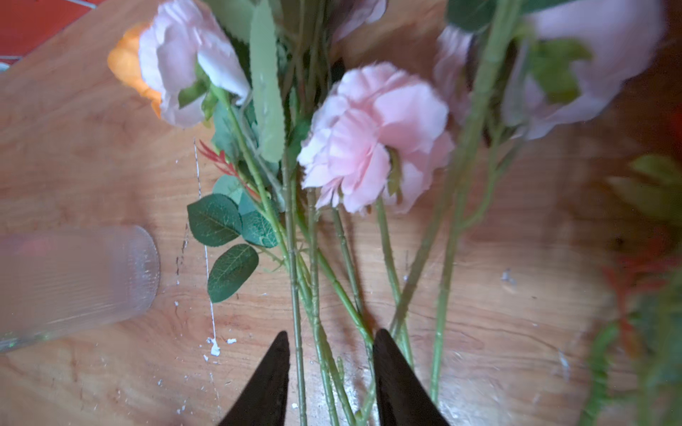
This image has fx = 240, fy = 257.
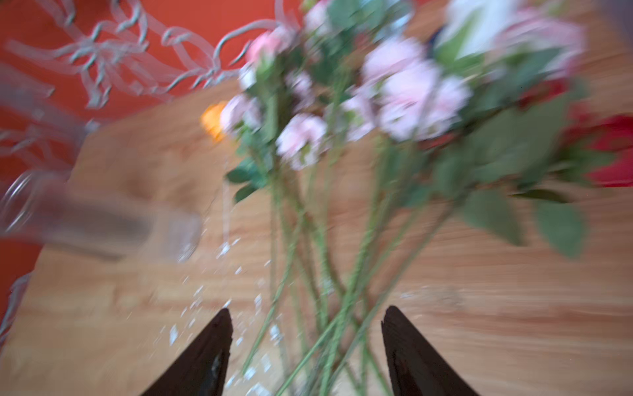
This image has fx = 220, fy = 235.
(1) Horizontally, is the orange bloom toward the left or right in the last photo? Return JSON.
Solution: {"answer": "left"}
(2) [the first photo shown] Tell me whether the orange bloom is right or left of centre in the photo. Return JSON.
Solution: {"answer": "left"}
